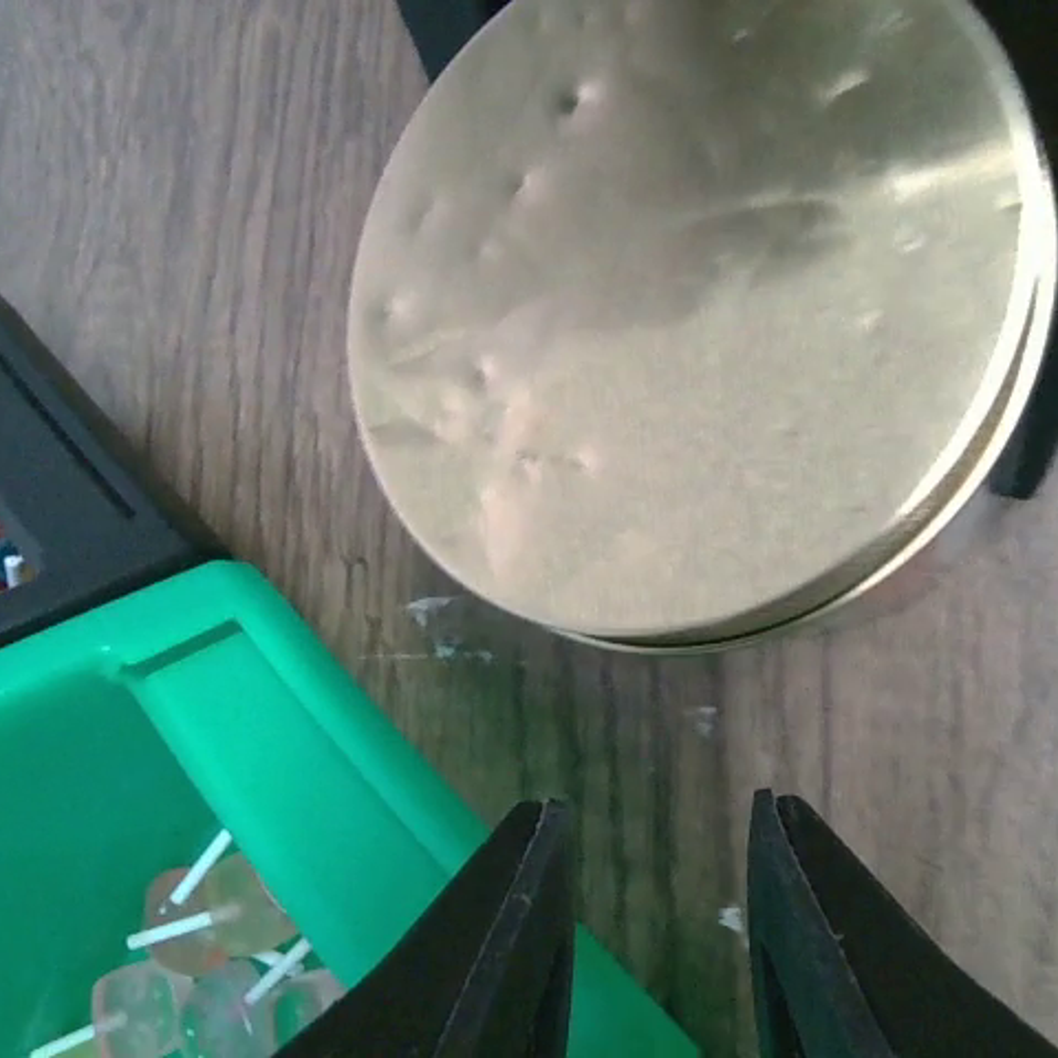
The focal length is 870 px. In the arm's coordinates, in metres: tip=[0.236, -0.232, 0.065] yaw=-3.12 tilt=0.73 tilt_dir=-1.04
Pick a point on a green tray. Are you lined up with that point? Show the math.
Green tray: at (142, 750)
Going straight down, the gripper lands at: (794, 797)
Offset right in the picture ≈ -0.115 m
Offset up in the picture ≈ 0.007 m
Picture right, in the arm's axes = (cos(yaw), sin(yaw)) = (cos(-3.12), sin(-3.12)) = (-1.000, -0.022)
Picture up, in the arm's axes = (-sin(yaw), cos(yaw)) = (0.022, -1.000)
Move = offset right × picture right + offset up × picture up = -0.115 × (-1.000, -0.022) + 0.007 × (0.022, -1.000) = (0.115, -0.004) m
Target = tip + move = (0.236, -0.232) + (0.115, -0.004) = (0.351, -0.236) m
Distance to move = √(0.115² + (-0.004)²) = 0.115 m
Lined up (within 0.02 m)? 0.115 ≥ 0.02, so no
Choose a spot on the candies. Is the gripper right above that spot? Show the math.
Candies: at (184, 970)
Going straight down, the gripper lands at: (794, 797)
Offset right in the picture ≈ -0.129 m
Offset up in the picture ≈ -0.039 m
Picture right, in the arm's axes = (cos(yaw), sin(yaw)) = (cos(-3.12), sin(-3.12)) = (-1.000, -0.022)
Picture up, in the arm's axes = (-sin(yaw), cos(yaw)) = (0.022, -1.000)
Move = offset right × picture right + offset up × picture up = -0.129 × (-1.000, -0.022) + (-0.039) × (0.022, -1.000) = (0.128, 0.042) m
Target = tip + move = (0.236, -0.232) + (0.128, 0.042) = (0.364, -0.190) m
Distance to move = √(0.128² + 0.042²) = 0.135 m
Lined up (within 0.02 m)? 0.135 ≥ 0.02, so no
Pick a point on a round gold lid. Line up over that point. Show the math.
Round gold lid: at (691, 307)
Going straight down, the gripper lands at: (794, 797)
Offset right in the picture ≈ 0.008 m, ignoring height (the point only appears left of the landing spot because of the viewpoint)
Offset up in the picture ≈ 0.058 m
Picture right, in the arm's axes = (cos(yaw), sin(yaw)) = (cos(-3.12), sin(-3.12)) = (-1.000, -0.022)
Picture up, in the arm's axes = (-sin(yaw), cos(yaw)) = (0.022, -1.000)
Move = offset right × picture right + offset up × picture up = 0.008 × (-1.000, -0.022) + 0.058 × (0.022, -1.000) = (-0.007, -0.058) m
Target = tip + move = (0.236, -0.232) + (-0.007, -0.058) = (0.229, -0.290) m
Distance to move = √((-0.007)² + (-0.058)²) = 0.058 m
Lined up already (within 0.02 m)? 0.058 ≥ 0.02, so no
